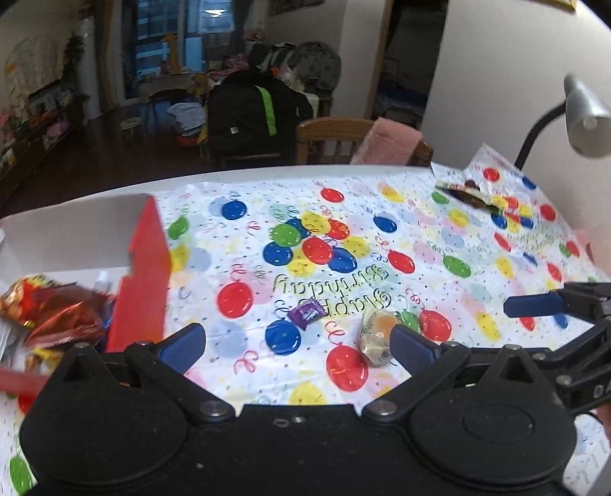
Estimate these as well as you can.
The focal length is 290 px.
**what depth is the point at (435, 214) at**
The point at (435, 214) sits 48.6 cm from the camera.

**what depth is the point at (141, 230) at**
The point at (141, 230) sits 23.3 cm from the camera.

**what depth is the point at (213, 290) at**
The point at (213, 290) sits 32.1 cm from the camera.

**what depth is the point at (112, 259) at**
The point at (112, 259) sits 31.6 cm from the camera.

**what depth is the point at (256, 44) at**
The point at (256, 44) sits 328.7 cm from the camera.

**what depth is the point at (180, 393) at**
The point at (180, 393) sits 6.3 cm from the camera.

